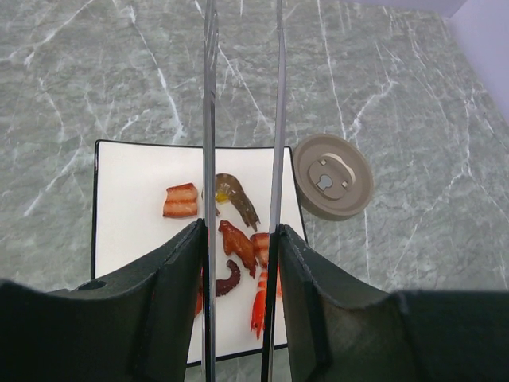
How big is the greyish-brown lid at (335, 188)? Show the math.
Physical size: about 11.7 cm
Endpoints: (323, 133), (343, 219)
Size in the image = sqrt((343 - 323)^2 + (219 - 133)^2) = 88 px
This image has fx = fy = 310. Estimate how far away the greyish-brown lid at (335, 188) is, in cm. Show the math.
Distance = focal length * physical size / size in the image = 310 * 11.7 / 88 = 41.2 cm
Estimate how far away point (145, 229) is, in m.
0.299
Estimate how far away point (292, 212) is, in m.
0.353
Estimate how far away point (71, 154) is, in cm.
31.7
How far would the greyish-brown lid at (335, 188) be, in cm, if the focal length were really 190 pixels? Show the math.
Distance = focal length * physical size / size in the image = 190 * 11.7 / 88 = 25.3 cm
